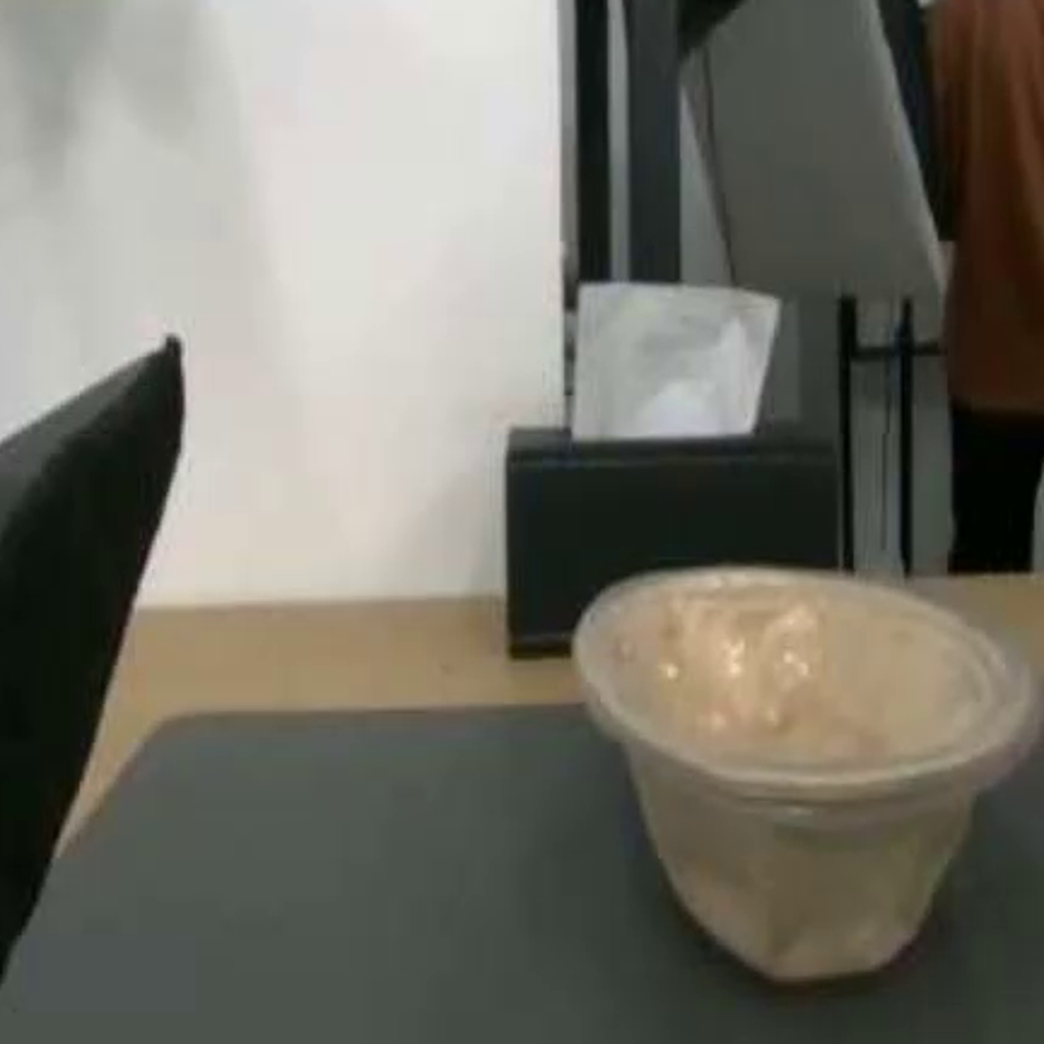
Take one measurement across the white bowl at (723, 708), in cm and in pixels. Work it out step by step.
Physical size ≈ 14.7 cm
Edges: (581, 620), (956, 853)
Apparent size = √((956 − 581)² + (853 − 620)²) = 441 px
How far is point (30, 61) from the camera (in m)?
0.816
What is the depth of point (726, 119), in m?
1.954
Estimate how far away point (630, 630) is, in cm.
46.1
